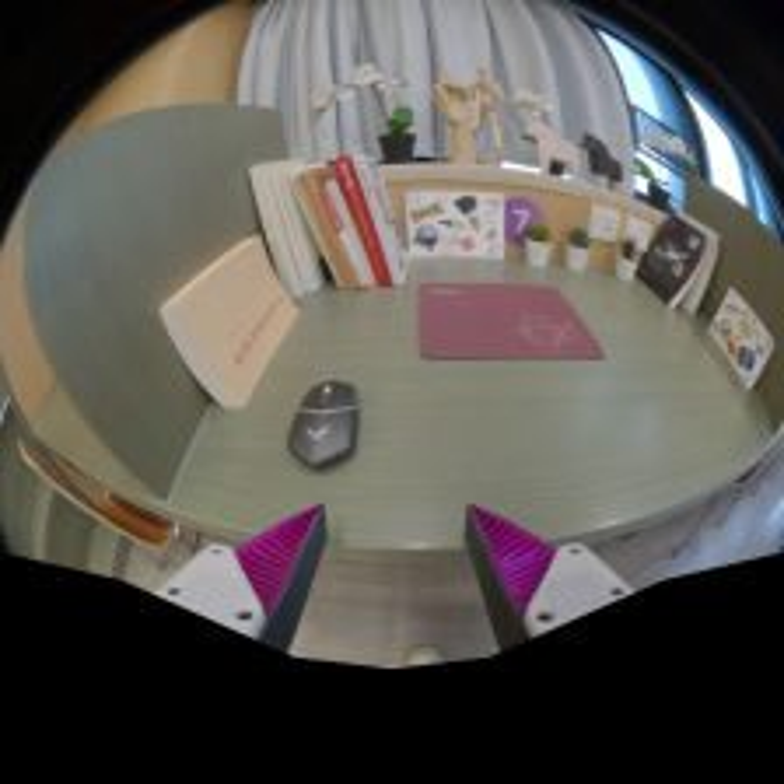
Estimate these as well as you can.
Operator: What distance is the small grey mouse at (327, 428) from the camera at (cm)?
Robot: About 27.3 cm from the camera.
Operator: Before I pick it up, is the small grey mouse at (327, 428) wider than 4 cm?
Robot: Yes.
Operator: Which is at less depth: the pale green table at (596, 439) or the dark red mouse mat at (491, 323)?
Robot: The pale green table is in front.
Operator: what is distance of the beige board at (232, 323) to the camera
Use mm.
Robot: About 336 mm from the camera.
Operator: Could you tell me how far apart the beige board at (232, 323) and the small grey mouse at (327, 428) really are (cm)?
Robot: Approximately 19.2 cm.
